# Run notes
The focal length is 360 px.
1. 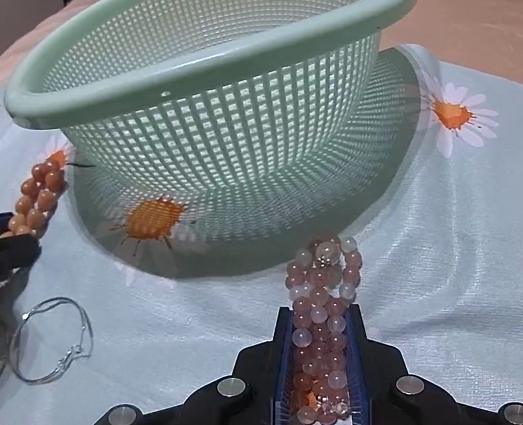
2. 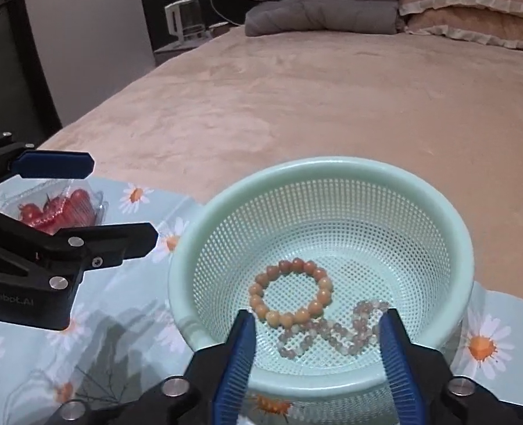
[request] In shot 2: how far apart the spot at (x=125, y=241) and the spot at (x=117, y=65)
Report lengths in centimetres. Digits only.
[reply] 222.3
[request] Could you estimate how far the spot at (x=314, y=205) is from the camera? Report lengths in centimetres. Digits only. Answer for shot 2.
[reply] 32.6
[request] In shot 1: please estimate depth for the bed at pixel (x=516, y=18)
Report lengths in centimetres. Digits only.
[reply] 27.2
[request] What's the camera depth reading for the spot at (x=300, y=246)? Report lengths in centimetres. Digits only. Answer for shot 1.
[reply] 12.8
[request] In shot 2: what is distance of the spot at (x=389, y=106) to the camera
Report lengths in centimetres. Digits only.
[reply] 56.0
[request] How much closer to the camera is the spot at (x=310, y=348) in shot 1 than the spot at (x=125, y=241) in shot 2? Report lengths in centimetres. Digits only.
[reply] 5.6
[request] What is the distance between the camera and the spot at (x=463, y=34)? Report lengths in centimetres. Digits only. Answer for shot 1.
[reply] 23.7
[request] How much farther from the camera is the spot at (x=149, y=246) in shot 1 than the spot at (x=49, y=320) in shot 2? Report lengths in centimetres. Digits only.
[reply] 3.3
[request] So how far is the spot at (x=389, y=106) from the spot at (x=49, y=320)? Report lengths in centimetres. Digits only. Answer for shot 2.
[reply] 58.0
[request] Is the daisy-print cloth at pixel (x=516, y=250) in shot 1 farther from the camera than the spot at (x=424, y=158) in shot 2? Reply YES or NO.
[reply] NO
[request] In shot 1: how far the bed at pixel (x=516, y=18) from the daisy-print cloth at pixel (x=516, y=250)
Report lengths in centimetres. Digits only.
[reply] 33.5
